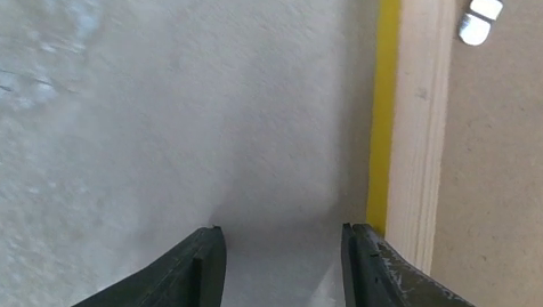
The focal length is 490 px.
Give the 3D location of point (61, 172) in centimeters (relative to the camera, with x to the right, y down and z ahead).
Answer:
(-5.9, 0.6, 14.4)

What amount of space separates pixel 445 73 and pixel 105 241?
11.0cm

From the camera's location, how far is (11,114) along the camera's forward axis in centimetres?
13.9

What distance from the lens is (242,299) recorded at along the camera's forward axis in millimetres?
158

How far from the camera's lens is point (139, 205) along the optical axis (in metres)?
0.15

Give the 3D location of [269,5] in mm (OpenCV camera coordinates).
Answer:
(0, -41, 136)

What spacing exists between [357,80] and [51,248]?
10.2 cm

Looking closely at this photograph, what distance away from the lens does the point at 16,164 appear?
142 millimetres

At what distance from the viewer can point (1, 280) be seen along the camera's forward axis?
150 mm

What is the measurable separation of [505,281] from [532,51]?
7.2 cm

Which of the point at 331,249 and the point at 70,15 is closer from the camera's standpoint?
the point at 70,15

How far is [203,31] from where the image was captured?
0.449 ft

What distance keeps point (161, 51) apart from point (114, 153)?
0.03m

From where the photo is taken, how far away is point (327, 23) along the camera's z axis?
13.8cm

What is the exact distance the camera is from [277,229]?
15.3 cm

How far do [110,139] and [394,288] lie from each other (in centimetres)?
9.0

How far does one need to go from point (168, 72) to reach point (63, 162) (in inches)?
1.55

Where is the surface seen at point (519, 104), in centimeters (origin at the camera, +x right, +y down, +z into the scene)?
(7.3, -1.4, 13.8)

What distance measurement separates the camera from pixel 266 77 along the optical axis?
14.1 centimetres

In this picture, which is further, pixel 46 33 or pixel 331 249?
pixel 331 249

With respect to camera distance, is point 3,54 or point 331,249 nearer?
point 3,54
